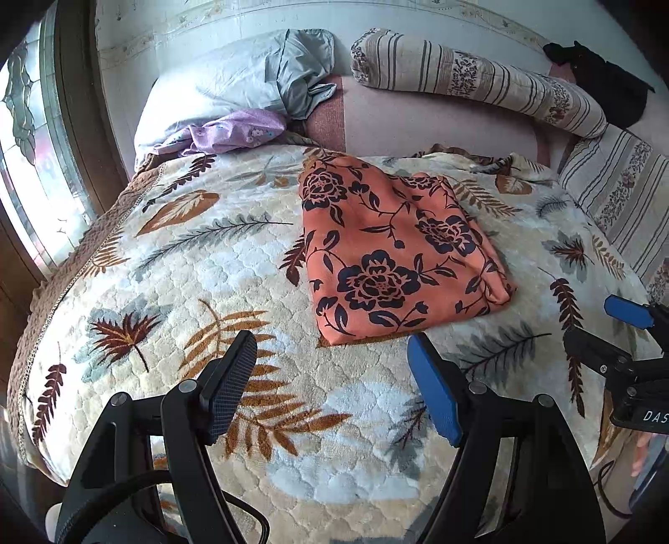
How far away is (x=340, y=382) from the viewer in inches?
8.33

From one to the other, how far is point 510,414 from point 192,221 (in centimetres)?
46.9

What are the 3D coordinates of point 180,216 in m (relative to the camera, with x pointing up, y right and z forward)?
(0.104, -0.275, 0.406)

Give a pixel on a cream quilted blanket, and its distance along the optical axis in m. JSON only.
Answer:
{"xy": [209, 268], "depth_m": 0.312}

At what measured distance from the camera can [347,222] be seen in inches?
11.32

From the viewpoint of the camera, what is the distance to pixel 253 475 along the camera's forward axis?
0.488 feet

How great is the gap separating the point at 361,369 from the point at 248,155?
0.540 m

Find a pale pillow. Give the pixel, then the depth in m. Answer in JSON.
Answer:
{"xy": [218, 92], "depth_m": 0.530}

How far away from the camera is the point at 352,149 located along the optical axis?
1.986 feet

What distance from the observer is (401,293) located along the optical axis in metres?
0.240

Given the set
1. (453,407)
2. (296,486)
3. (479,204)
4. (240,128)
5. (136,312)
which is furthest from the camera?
(240,128)

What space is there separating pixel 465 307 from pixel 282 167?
46.7 cm

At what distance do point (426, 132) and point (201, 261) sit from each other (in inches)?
23.92

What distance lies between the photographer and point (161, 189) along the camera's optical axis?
19.24 inches

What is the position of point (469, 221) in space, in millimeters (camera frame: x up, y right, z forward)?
(70, 186, 306)

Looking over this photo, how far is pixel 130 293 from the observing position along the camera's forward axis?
280 mm

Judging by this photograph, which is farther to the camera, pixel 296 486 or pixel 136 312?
pixel 136 312

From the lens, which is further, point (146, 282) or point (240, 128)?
point (240, 128)

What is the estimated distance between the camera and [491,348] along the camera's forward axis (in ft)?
0.745
